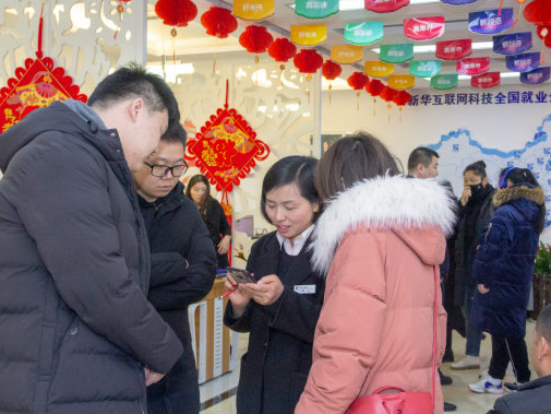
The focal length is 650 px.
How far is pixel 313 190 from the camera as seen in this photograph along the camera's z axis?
89.2 inches

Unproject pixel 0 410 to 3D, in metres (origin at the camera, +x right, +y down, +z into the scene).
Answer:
(-0.63, 0.47, 1.50)

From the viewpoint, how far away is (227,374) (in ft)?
18.6

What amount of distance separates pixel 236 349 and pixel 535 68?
5.35 metres

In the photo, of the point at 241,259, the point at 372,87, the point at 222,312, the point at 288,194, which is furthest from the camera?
the point at 372,87

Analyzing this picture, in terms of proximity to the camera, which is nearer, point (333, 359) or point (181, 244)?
point (333, 359)

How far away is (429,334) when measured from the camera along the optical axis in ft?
6.03

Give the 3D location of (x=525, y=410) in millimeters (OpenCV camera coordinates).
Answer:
(772, 627, 1976)

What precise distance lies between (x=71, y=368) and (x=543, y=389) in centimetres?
143

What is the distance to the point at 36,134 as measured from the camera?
1560 millimetres

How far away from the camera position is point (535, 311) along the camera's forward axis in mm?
8705

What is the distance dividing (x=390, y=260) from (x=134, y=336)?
0.72 meters

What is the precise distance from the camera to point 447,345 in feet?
19.3

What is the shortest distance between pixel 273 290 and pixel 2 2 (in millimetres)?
4652

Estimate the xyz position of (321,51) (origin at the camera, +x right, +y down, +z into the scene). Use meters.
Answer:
(0.62, -2.10, 8.75)

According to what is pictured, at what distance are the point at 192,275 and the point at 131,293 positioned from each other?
0.82m

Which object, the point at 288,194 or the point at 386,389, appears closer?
the point at 386,389

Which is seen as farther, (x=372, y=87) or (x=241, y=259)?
(x=372, y=87)

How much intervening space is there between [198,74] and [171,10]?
137 inches

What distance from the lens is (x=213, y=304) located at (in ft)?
17.6

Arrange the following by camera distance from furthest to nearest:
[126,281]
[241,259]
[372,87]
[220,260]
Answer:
[372,87] → [241,259] → [220,260] → [126,281]

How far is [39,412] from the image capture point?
145 centimetres

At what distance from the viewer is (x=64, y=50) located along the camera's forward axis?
5627mm
